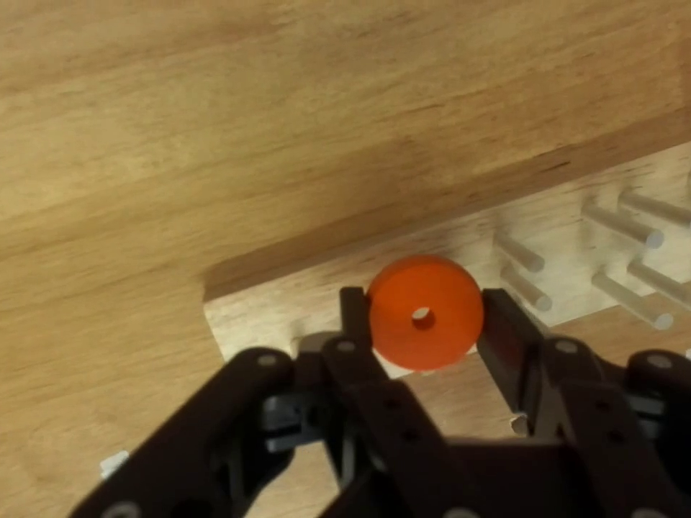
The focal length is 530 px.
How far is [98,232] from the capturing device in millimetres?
178

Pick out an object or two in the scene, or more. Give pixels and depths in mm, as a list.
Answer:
- round orange disc [425, 347]: 159 mm
- pale rectangular pegged wooden board [281, 309]: 189 mm

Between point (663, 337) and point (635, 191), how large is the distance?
0.072 meters

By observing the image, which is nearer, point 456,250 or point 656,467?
point 656,467

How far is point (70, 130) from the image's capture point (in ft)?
0.547

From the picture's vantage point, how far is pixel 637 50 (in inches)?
7.31

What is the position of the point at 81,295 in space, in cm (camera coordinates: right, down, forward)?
(-9.4, 1.3, 18.4)

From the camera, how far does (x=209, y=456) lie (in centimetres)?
8.8

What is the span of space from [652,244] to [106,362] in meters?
0.189

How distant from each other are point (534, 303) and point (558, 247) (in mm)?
30

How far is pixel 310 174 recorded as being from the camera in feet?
0.599

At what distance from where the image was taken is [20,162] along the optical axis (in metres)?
0.167

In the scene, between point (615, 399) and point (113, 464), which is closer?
point (615, 399)

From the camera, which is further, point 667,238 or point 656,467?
point 667,238

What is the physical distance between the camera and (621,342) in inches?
8.76

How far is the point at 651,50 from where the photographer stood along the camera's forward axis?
0.611 ft

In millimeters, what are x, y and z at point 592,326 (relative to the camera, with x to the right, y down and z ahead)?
(100, 27, 218)

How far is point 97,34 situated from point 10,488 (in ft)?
0.578
